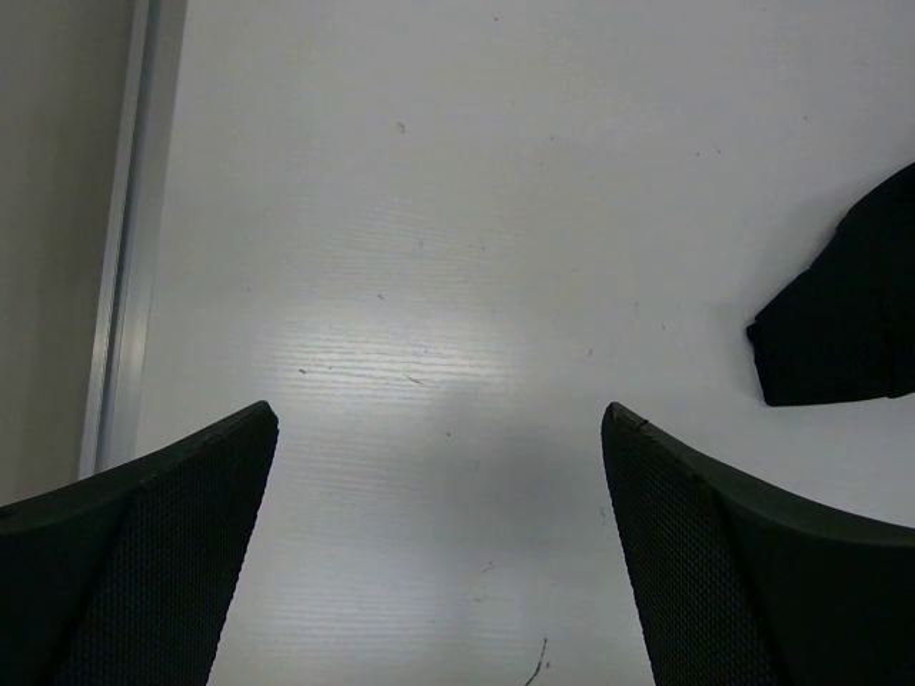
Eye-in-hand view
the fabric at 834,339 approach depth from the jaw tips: 153 mm
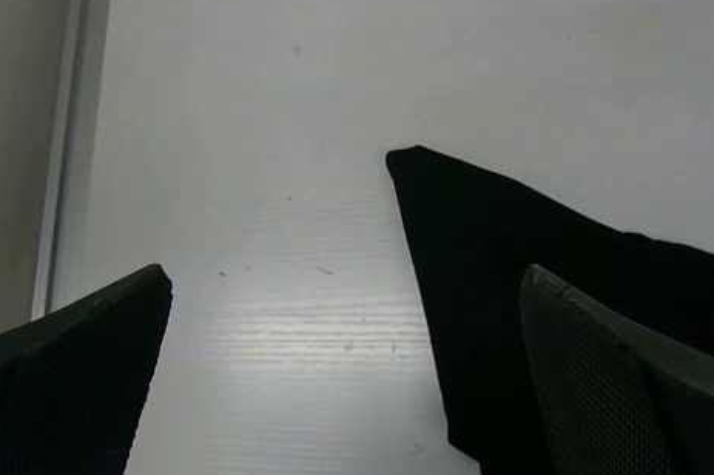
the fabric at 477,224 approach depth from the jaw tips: 166 mm
